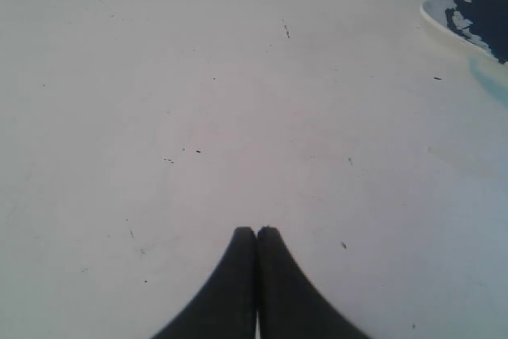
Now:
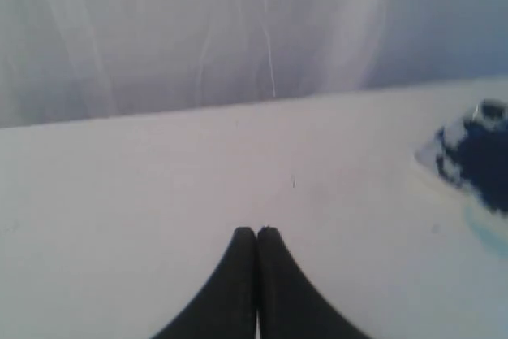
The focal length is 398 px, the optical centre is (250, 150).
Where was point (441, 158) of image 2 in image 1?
[451, 9]
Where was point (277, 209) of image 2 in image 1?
[268, 59]
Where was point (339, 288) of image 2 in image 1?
[330, 136]
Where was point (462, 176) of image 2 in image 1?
[471, 31]
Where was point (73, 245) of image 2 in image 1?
[45, 89]
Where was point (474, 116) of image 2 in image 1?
out of view
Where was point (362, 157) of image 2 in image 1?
[364, 8]
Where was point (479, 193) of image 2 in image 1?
[487, 48]
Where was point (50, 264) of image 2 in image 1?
[22, 106]
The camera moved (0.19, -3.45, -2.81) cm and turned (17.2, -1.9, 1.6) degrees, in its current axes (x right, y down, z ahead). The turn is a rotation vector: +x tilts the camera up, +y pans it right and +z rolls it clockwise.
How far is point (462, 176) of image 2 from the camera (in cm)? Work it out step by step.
Same point in image 1: (471, 31)
Lens distortion: small
With the camera's turn undone = (471, 31) rotated by (-17.2, 1.9, -1.6) degrees = (477, 147)
Shift in y = 147 - 176 = -29 px
Pixels from centre = 147 - 150 = -3 px
Depth = (focal length · move down - pixels from centre · move ahead) / shift = (398 · (-3.45) - (-3) · (-2.81)) / (-29) = (-1373.1 - 8.43) / (-29) = -1381.53 / (-29) = 47.6 cm
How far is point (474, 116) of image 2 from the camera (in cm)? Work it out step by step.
Same point in image 1: out of view, so can't triangulate
Depth by eye ≈ 59.1 cm
